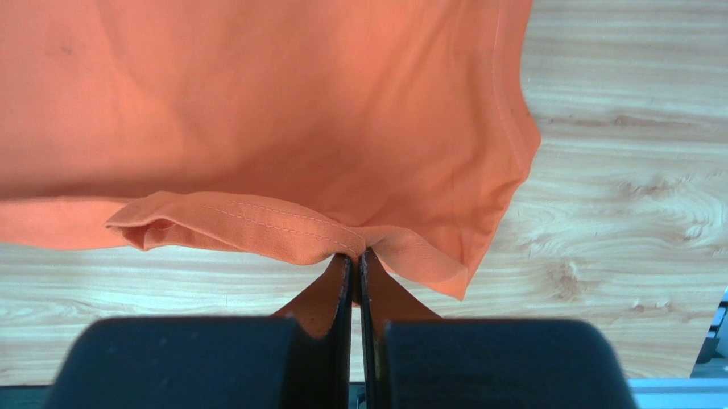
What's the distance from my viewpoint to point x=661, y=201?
about 0.307 metres

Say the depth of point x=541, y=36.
about 0.260 metres

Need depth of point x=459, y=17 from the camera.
about 0.253 metres

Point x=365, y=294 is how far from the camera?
about 0.093 metres

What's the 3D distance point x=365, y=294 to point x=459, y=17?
about 0.231 metres

